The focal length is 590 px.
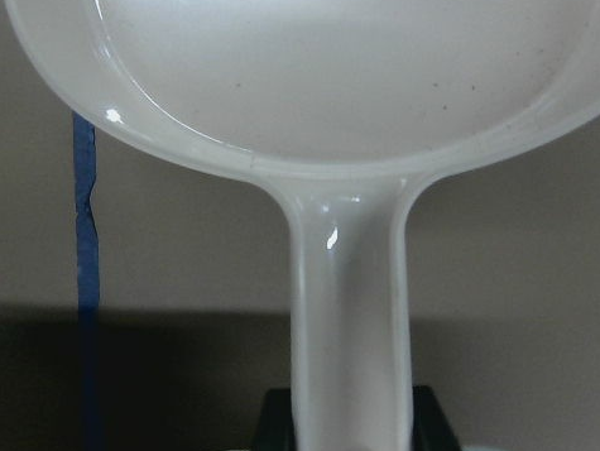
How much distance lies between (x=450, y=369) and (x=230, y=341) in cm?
9.5

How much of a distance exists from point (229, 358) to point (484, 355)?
10.9cm

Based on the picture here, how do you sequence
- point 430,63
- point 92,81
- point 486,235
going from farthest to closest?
point 486,235 > point 430,63 > point 92,81

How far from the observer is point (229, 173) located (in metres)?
0.175

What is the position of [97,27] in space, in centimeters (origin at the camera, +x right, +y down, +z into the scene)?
(-7.7, -7.5, 22.2)

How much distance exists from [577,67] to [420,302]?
11.1 cm

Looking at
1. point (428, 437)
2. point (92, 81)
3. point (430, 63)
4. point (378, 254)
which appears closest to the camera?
point (428, 437)

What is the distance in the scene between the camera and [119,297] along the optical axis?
258 mm

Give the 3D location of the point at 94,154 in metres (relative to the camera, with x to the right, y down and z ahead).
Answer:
(-0.089, -0.031, 0.255)

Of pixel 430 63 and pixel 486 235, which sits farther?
pixel 486 235

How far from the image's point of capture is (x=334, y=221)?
16.9 centimetres

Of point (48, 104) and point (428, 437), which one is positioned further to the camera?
point (48, 104)

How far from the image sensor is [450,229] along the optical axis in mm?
247

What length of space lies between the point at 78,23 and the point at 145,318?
12.3 centimetres

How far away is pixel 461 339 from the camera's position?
0.820 ft

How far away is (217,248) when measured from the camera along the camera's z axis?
0.254 metres

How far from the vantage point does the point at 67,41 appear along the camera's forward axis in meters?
0.203

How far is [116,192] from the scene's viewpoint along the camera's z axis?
0.255 m

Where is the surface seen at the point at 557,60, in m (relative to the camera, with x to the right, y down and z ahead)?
(0.099, -0.064, 0.224)

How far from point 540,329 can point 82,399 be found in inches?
7.86

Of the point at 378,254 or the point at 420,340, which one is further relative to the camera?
the point at 420,340

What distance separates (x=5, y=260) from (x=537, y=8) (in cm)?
24.4

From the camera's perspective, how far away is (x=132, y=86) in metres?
0.222
